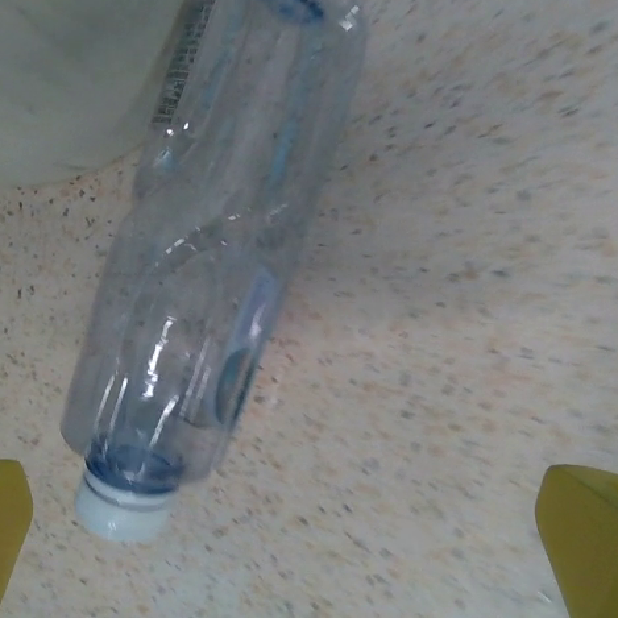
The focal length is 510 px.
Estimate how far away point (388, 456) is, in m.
0.176
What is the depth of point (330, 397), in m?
0.182
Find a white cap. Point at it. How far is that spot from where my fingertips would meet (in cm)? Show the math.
Where the fingertips would meet: pixel (280, 489), depth ≈ 9.3 cm
White cap: pixel (113, 513), depth ≈ 15.8 cm
Forward = object depth - fingertip depth = 15.8 - 9.3 = 6.5 cm
Right of the fingertips ≈ -5.1 cm
Down from the fingertips ≈ 3.2 cm
Total distance = √(forward² + right² + down²) = √(6.5² + (-5.1)² + 3.2²) = 8.9 cm
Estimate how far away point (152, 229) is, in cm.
14.6
